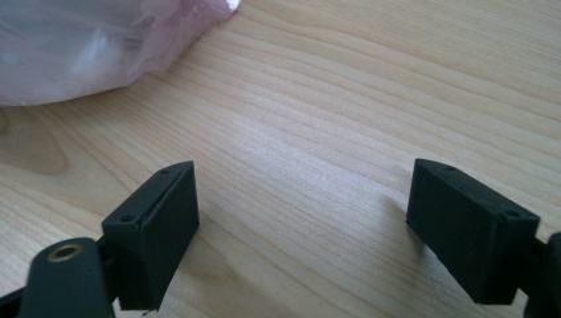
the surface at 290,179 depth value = 11 cm
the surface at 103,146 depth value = 12 cm
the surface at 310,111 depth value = 13 cm
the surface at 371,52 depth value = 14 cm
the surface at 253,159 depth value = 12 cm
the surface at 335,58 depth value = 14 cm
